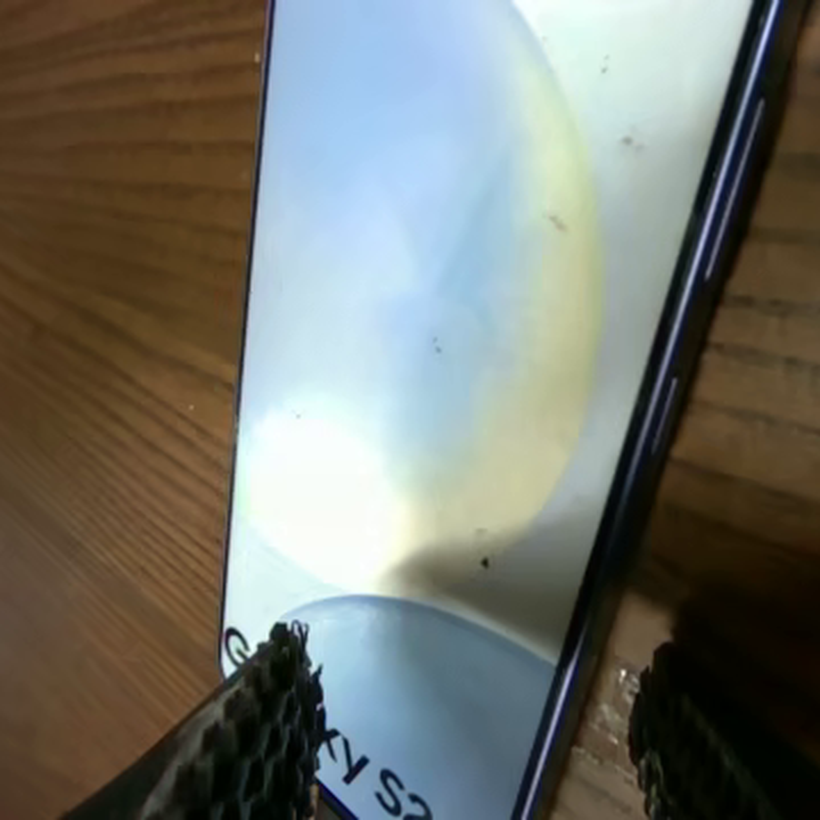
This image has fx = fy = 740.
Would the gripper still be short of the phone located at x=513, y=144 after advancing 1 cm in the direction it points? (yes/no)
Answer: Yes.
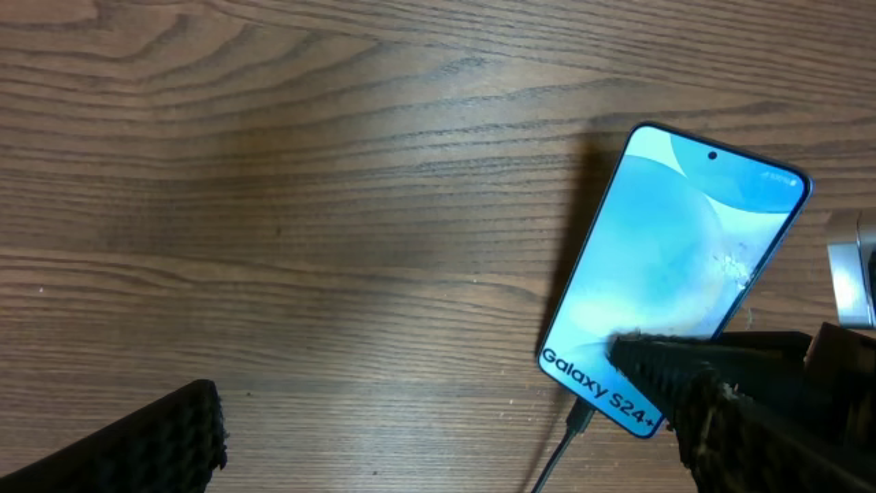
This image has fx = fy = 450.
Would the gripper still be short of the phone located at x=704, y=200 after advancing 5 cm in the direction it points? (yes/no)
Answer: Yes.
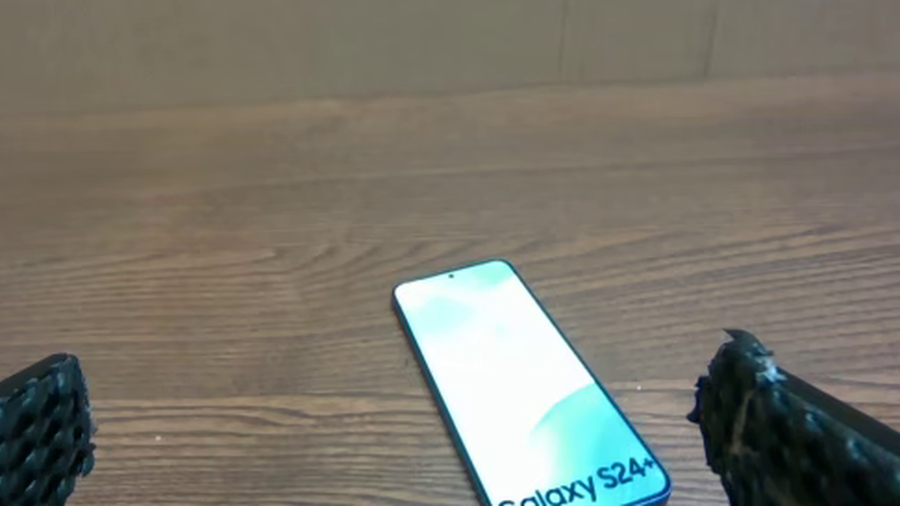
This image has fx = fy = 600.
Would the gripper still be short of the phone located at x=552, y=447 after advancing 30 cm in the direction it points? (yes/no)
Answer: No.
